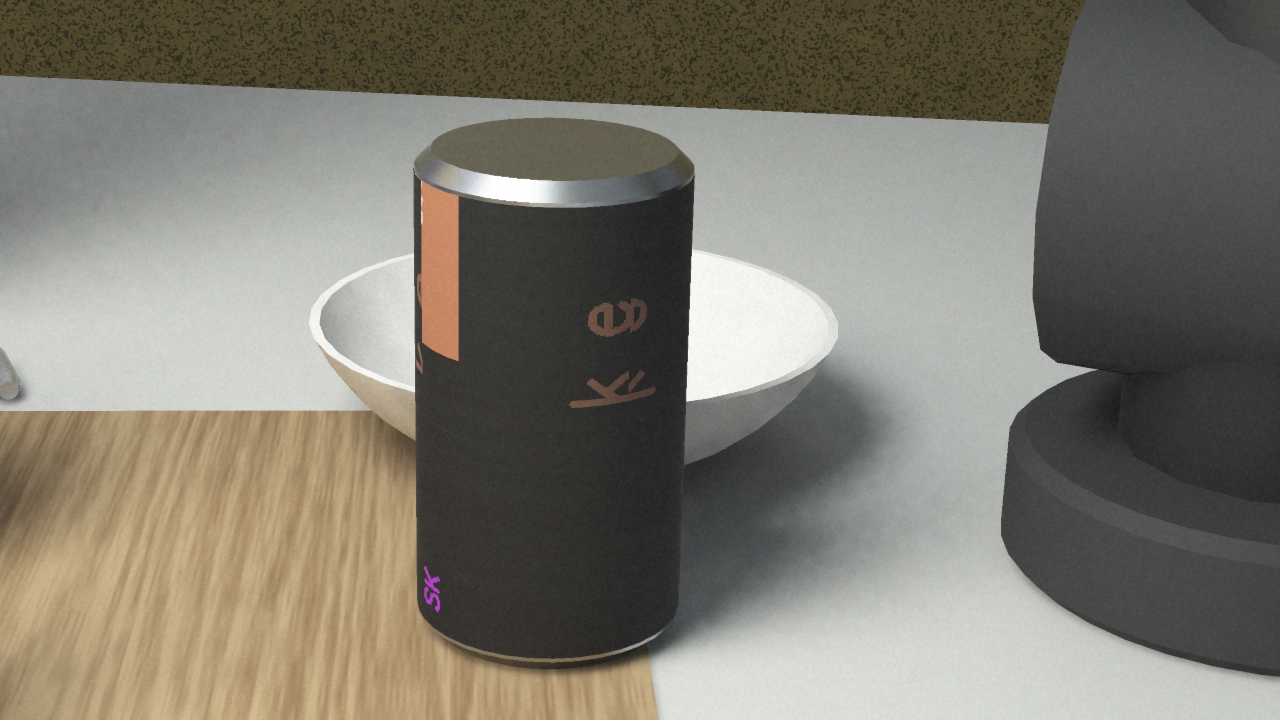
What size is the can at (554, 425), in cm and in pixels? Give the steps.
Physical span: about 13.3 cm
Opposite edges: (554, 118), (554, 668)
Span in the image = 668 - 118 = 550 px
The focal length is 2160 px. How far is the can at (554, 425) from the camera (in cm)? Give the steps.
Distance = focal length * physical span / span in the image = 2160 * 13.3 / 550 = 52.2 cm
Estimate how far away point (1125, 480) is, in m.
0.56
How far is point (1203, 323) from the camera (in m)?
0.53
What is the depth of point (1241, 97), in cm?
51.5
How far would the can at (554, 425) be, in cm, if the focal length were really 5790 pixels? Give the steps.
Distance = focal length * physical span / span in the image = 5790 * 13.3 / 550 = 140.0 cm
